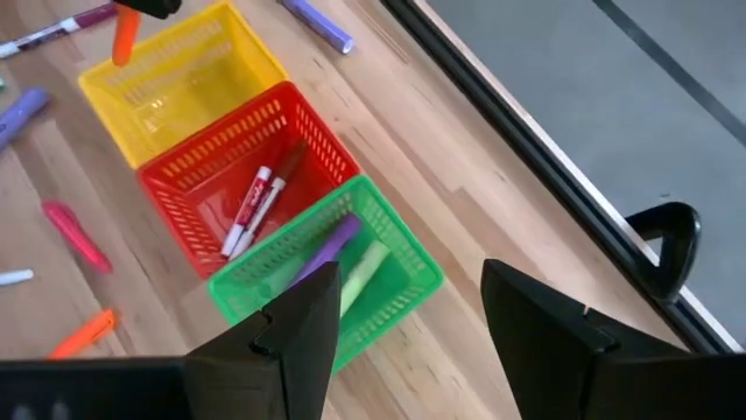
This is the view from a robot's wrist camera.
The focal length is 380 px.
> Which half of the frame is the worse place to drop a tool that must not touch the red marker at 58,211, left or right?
left
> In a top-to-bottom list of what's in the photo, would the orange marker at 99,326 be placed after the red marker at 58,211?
yes
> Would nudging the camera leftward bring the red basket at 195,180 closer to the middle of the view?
yes
